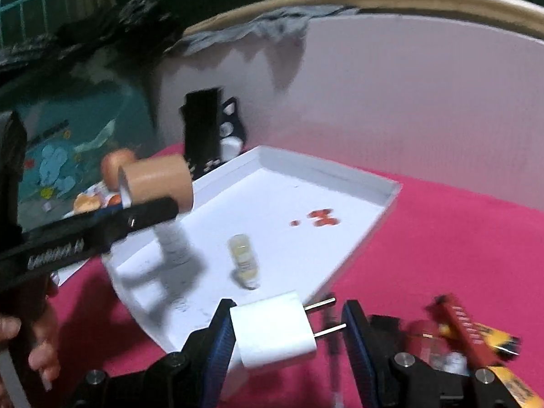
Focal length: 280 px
Prompt: Between saying the tape roll is on the photo's right and saying it is on the photo's left, which is the mistake, the second or the first?
[A] the second [B] the first
Response: [B] the first

Prompt: Viewed upside down, would the white plug charger look higher in the photo than the tape roll?
[A] yes [B] no
Response: [A] yes

Prompt: Which side of the image has the tape roll in it, right or left?
[A] right [B] left
Response: [B] left

Prompt: Would the small bottle at (244,262) lead if the white plug charger and the small bottle at (244,262) got reeled in toward the camera together?
[A] no [B] yes
Response: [A] no

